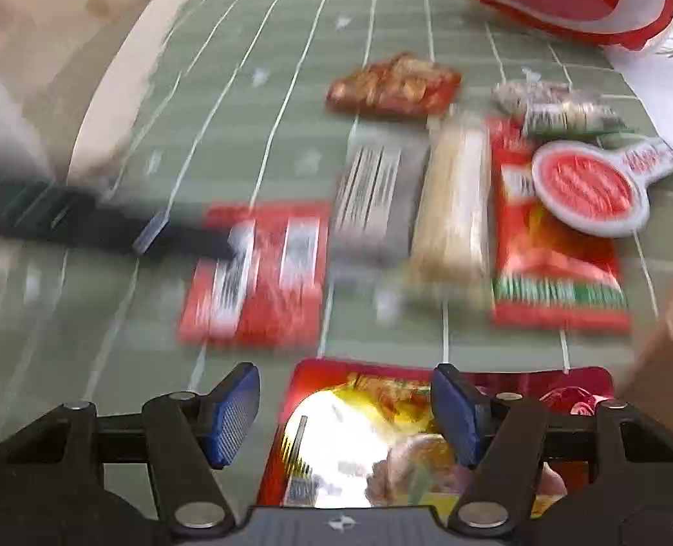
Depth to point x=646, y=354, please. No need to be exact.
Looks like 139 mm.
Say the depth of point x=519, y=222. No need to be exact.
Point x=519, y=222 sits about 209 mm away.
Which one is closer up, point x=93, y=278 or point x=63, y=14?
Pretty sure it's point x=93, y=278.
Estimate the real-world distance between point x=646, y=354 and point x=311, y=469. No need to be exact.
The distance is about 124 mm.
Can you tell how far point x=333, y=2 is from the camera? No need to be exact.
Its depth is about 412 mm.
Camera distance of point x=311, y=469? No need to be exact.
160 mm or so.
